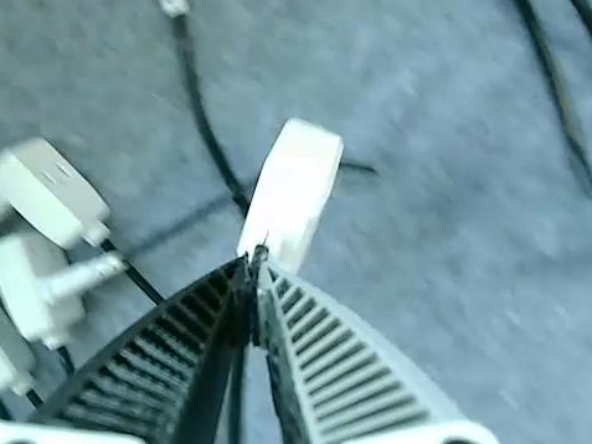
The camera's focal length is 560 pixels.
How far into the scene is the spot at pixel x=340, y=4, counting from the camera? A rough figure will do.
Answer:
23 centimeters
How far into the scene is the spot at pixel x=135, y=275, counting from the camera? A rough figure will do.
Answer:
27 centimeters
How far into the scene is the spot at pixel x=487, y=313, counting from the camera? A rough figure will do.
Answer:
25 centimeters
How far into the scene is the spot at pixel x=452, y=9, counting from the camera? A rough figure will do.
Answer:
23 centimeters
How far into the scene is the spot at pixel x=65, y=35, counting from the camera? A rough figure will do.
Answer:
26 centimeters
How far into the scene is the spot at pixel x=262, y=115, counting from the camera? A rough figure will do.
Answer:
25 centimeters
